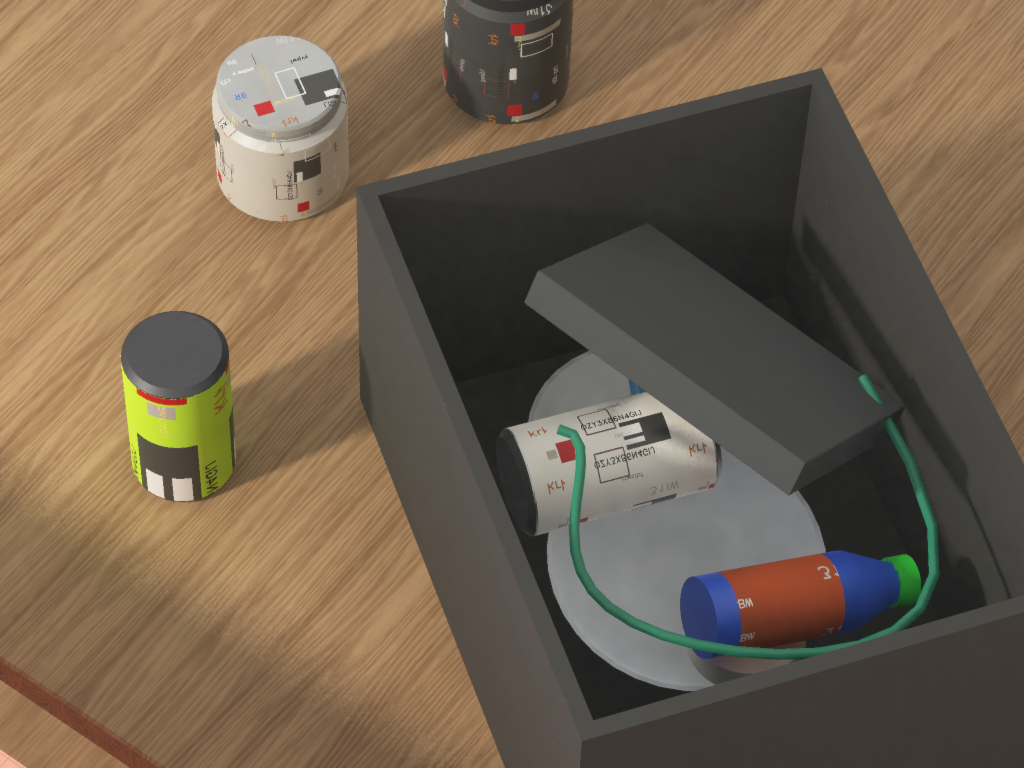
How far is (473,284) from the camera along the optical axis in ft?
7.576

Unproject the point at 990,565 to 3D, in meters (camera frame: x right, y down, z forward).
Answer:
(0.282, 0.107, 2.172)

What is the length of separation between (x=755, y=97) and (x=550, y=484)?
283 mm

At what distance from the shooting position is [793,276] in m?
2.404

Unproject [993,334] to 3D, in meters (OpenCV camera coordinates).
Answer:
(0.317, -0.033, 2.427)

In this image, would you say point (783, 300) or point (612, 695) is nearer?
point (612, 695)

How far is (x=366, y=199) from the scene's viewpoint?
2201 millimetres

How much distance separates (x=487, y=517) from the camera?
2081 mm

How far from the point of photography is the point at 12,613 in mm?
2286

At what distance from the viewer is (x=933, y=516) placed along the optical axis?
2.152 metres

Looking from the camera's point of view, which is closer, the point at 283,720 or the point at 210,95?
the point at 283,720

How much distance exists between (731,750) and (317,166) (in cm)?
56.3

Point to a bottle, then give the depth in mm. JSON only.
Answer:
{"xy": [795, 599], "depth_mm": 2132}

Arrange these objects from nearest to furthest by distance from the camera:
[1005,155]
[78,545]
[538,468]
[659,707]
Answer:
[659,707] < [538,468] < [78,545] < [1005,155]

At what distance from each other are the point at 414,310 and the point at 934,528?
0.328 m

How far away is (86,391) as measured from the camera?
2384 mm

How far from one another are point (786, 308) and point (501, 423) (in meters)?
0.210

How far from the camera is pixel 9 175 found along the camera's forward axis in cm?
248.5
